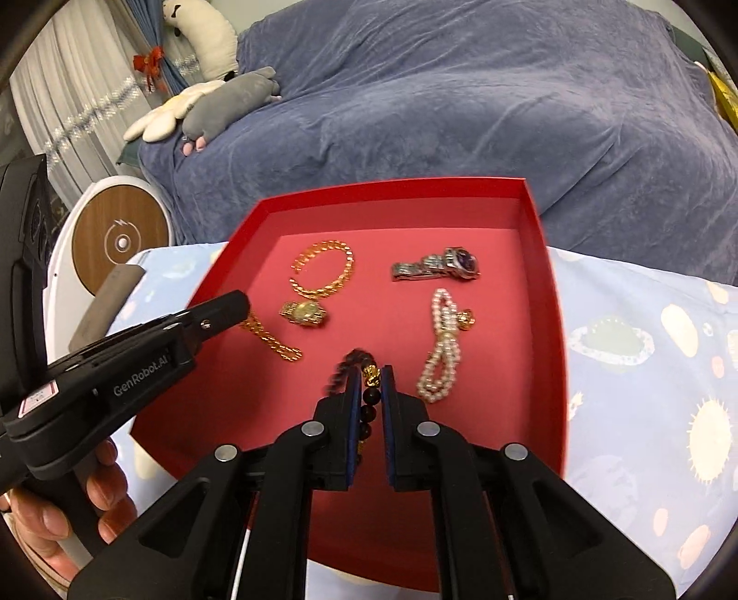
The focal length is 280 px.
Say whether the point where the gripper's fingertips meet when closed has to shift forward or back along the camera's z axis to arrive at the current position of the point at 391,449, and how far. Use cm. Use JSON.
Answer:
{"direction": "back", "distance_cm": 5.8}

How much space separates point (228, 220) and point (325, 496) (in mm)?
957

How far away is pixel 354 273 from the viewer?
228 mm

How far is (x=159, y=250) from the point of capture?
0.388m

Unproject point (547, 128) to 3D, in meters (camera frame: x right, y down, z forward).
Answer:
(0.356, -0.343, 0.407)

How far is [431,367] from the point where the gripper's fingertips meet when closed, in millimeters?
43

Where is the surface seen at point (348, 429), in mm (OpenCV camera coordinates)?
(-6, 38, 78)

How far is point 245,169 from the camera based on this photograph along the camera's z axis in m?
0.716

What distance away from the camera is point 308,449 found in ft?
0.222

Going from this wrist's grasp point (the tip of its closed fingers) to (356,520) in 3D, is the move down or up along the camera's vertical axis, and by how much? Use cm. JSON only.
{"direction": "down", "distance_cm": 8.0}

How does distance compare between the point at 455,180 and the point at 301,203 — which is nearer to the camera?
the point at 455,180

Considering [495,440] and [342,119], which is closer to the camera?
[495,440]

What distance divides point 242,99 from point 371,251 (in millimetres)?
1022

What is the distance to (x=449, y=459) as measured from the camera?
60 mm

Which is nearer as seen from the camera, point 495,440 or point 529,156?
point 495,440

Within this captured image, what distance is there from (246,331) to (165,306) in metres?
0.152

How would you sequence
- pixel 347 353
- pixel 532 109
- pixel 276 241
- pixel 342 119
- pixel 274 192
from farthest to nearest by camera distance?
pixel 274 192, pixel 342 119, pixel 532 109, pixel 276 241, pixel 347 353

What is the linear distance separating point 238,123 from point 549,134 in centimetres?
95.4

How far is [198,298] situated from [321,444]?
17.8 cm

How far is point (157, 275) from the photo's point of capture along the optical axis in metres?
0.333

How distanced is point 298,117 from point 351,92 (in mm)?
196

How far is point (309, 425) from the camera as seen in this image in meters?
0.075

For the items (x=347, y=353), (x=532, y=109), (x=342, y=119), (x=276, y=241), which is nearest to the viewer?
(x=347, y=353)

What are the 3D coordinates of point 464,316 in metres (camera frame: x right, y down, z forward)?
(0.059, 0.011, 0.170)

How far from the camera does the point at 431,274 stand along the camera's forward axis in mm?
200

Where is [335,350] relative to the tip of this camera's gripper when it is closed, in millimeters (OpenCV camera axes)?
(-24, -3, 60)

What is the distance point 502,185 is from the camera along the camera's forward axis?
183mm
